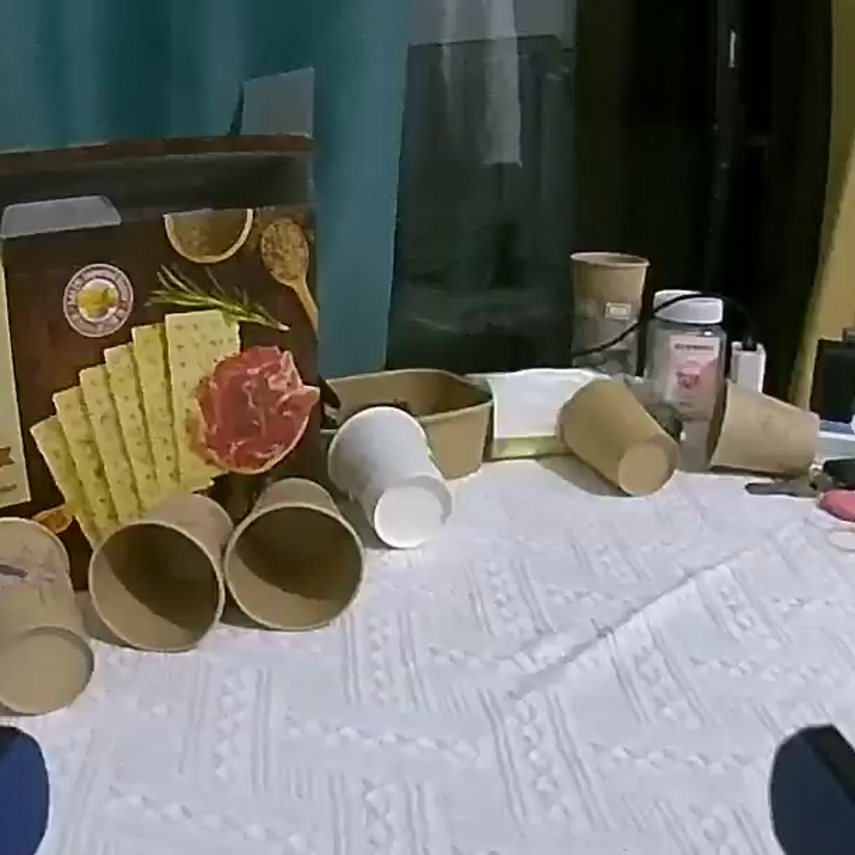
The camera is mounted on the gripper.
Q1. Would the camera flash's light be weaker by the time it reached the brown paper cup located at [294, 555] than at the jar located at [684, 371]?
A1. no

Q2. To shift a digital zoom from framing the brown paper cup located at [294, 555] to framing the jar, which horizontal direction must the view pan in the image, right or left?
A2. right

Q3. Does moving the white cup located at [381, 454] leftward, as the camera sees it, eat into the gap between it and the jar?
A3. no

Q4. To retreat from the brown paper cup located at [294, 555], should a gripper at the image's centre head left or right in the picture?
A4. right

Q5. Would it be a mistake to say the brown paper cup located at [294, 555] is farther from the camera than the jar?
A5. yes

